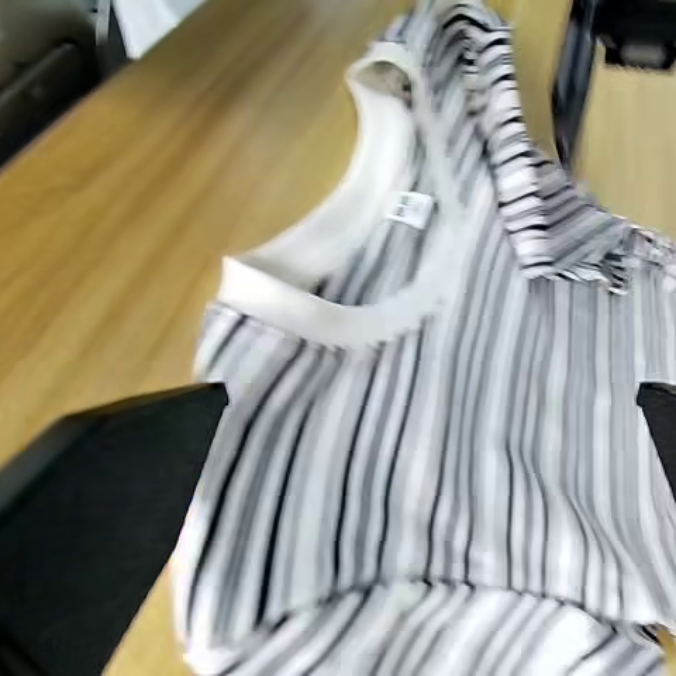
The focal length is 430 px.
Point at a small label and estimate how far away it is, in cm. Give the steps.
Position in the image: (411, 207)
Endpoints: (393, 201), (430, 214)
Apparent span = √((430 − 393)² + (214 − 201)²) = 39 px
Physical span ≈ 2.1 cm
Distance = focal length × physical span / apparent span = 430 × 2.1 / 39 = 23.2 cm
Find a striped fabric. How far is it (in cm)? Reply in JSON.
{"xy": [434, 499], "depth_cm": 17.2}
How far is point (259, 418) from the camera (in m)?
0.149
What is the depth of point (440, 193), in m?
0.237
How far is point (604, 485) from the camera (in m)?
0.224
